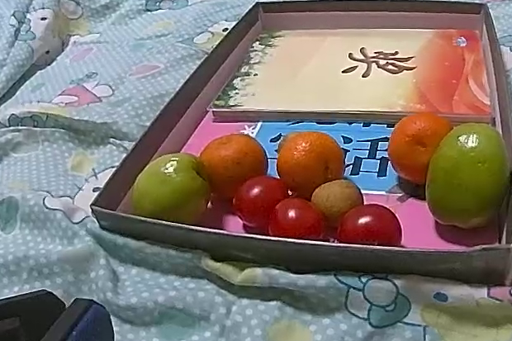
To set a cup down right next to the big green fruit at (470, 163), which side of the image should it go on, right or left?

Right

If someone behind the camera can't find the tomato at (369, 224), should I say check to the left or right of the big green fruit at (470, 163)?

Left

